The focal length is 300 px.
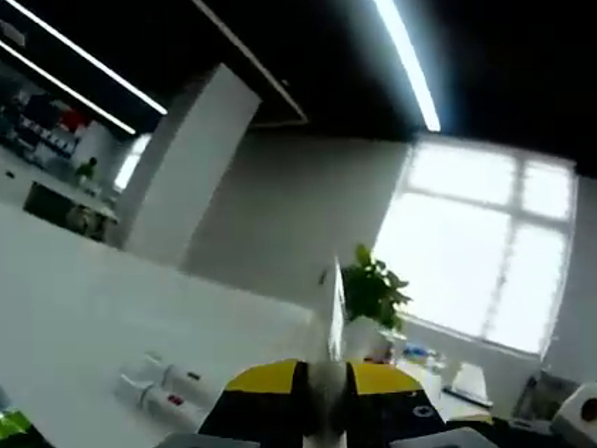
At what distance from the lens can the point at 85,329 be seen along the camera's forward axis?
32.0 cm

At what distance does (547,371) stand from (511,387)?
327 millimetres

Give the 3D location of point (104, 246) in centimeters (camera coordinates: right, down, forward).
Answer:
(-64.8, 7.6, 85.3)

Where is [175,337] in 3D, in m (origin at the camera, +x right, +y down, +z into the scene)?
(-0.217, 0.198, 0.471)

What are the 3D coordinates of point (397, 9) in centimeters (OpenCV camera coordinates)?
(57.8, -130.8, 142.0)

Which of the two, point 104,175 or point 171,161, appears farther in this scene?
point 104,175

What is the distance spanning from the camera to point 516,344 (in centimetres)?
175.9

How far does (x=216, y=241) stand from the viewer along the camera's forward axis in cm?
391.5

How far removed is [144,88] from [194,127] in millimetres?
2323

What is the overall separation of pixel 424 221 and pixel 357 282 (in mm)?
1752

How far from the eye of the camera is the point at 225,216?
4016 millimetres

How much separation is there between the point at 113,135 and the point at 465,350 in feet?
20.61

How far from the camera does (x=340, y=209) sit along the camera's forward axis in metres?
3.06

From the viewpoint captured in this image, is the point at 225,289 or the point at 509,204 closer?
the point at 225,289

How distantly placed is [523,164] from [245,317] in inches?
106.54

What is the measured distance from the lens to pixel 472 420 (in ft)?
0.65

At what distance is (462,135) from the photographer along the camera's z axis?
259.3 centimetres

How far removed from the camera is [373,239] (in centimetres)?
273.7

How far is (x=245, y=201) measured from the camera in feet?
12.85

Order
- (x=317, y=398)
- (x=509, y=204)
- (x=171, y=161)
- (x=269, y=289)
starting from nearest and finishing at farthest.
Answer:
(x=317, y=398) → (x=509, y=204) → (x=171, y=161) → (x=269, y=289)

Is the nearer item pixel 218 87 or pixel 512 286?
pixel 512 286

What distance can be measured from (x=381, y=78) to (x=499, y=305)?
2.28 metres

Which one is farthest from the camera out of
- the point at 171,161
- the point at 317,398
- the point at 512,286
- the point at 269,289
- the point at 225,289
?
the point at 269,289
